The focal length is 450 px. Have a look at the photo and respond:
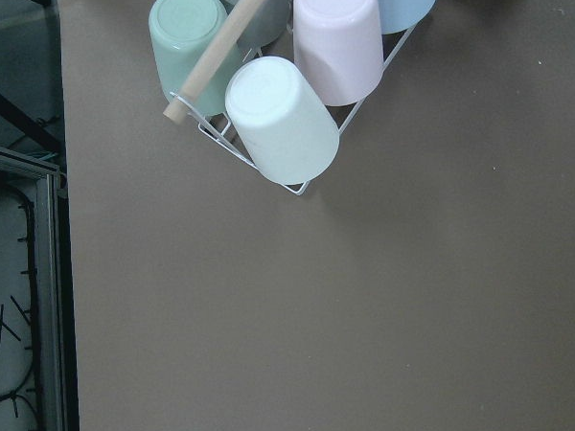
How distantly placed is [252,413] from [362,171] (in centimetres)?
26.4

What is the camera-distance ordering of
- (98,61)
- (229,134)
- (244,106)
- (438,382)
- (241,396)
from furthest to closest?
(98,61) > (229,134) > (241,396) > (438,382) > (244,106)

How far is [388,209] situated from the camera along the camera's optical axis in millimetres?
439

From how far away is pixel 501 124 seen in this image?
428 mm

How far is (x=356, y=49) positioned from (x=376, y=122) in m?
0.137

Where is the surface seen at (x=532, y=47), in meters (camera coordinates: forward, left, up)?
(0.431, -0.236, 0.162)

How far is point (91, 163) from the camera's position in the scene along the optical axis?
19.84 inches

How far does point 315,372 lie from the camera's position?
1.422 feet

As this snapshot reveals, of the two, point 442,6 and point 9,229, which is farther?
point 9,229

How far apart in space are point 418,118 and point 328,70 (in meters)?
0.146

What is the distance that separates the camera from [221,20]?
1.060 feet

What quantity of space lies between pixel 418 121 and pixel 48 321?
1237 millimetres

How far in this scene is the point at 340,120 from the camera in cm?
45.6

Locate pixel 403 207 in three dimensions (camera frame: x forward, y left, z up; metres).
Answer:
(0.436, -0.114, 0.008)

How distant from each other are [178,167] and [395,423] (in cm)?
33.8

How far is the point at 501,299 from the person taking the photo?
410mm

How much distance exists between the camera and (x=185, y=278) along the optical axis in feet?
1.538

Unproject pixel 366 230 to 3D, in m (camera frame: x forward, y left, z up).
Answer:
(0.440, -0.078, -0.015)

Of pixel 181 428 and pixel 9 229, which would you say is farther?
pixel 9 229

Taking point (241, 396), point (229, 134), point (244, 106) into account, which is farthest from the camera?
point (229, 134)

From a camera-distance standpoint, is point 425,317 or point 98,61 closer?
point 425,317

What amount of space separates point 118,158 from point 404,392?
1.266ft

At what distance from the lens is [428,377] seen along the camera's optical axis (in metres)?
0.414
